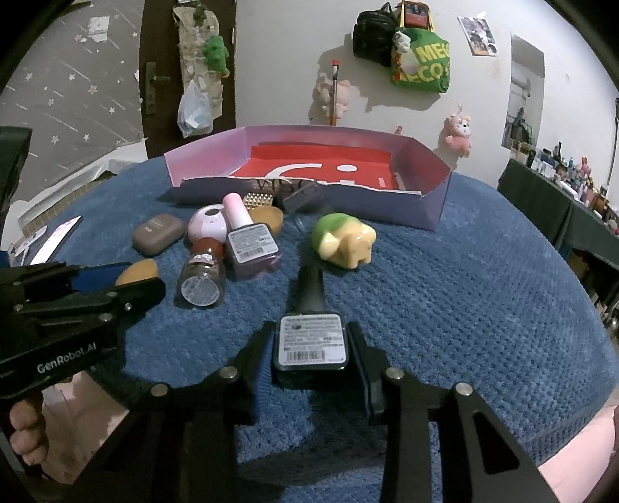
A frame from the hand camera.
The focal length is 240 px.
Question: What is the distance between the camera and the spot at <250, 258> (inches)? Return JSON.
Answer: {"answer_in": 6.0}

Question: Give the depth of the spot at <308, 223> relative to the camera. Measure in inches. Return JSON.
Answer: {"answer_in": 8.7}

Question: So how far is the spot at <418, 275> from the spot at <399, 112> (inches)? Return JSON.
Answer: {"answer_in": 54.1}

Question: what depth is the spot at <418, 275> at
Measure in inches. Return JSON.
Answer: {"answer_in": 6.6}

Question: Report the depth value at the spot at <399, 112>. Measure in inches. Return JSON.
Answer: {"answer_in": 42.9}

